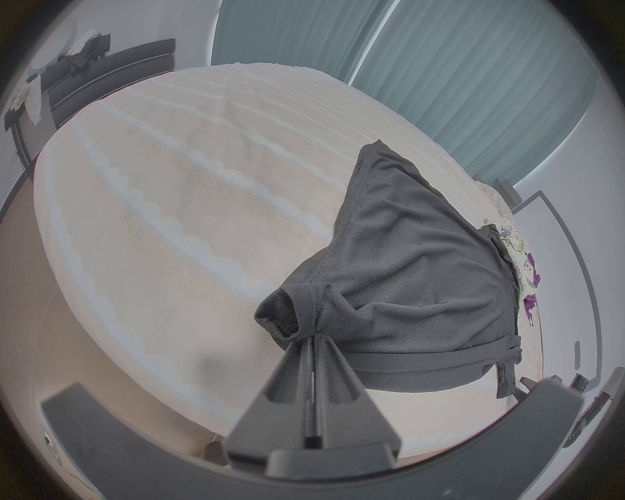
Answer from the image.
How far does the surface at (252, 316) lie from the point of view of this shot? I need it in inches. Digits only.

4.1

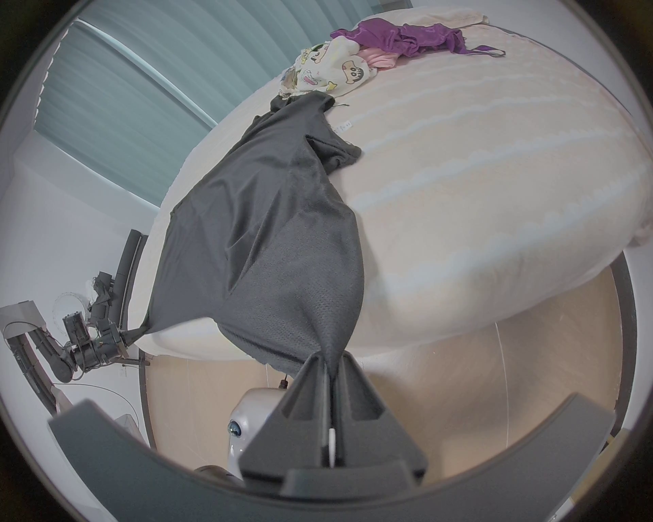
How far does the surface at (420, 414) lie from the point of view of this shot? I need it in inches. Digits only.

14.2

